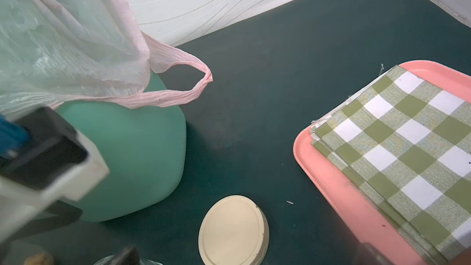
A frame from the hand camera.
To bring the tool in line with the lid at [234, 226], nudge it left.
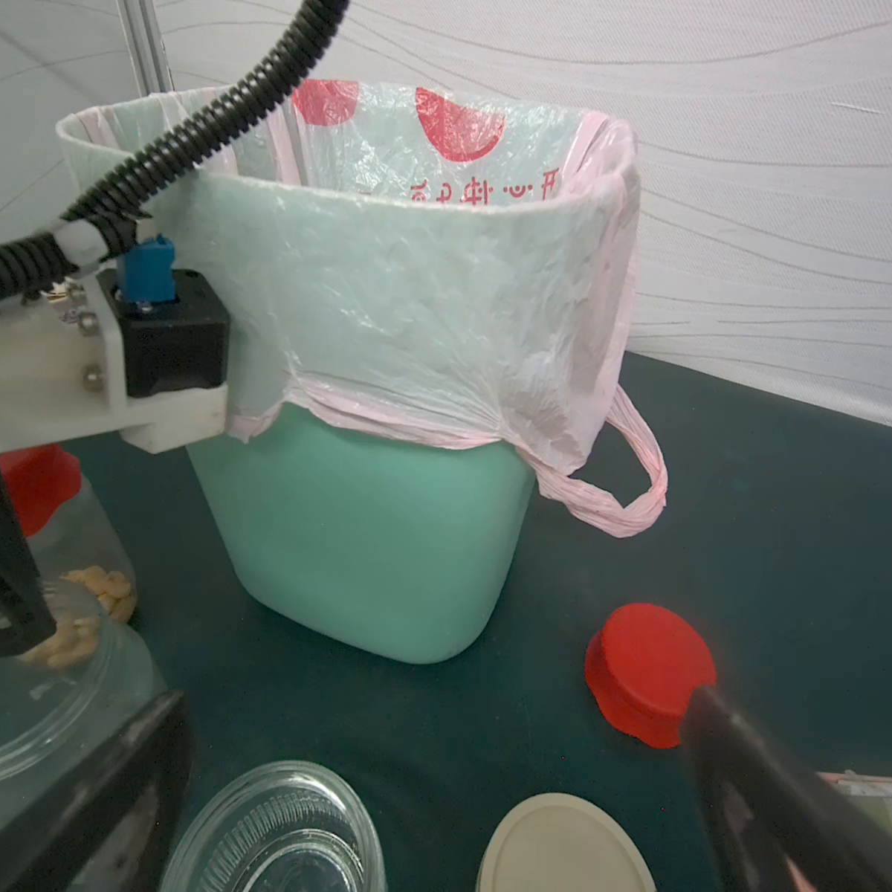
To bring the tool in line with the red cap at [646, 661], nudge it right.
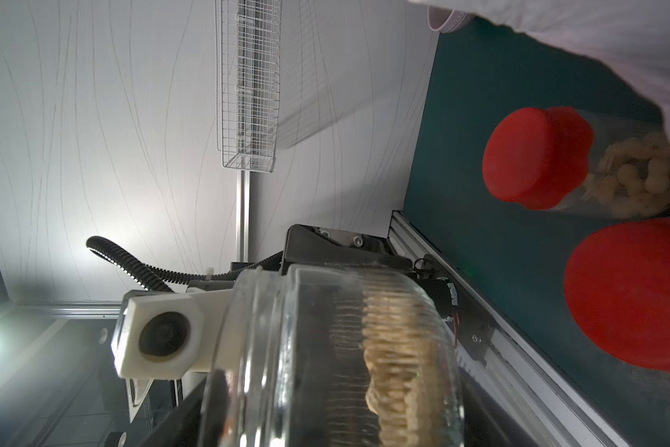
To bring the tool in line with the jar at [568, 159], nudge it right.
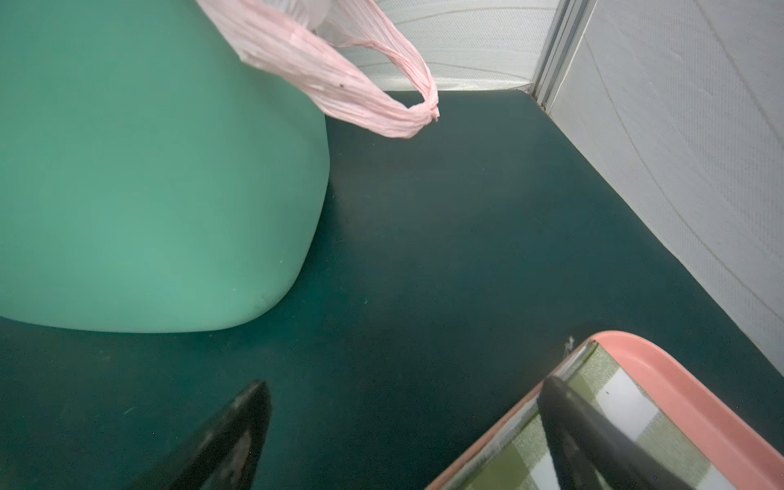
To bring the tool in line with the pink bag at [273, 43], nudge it left.
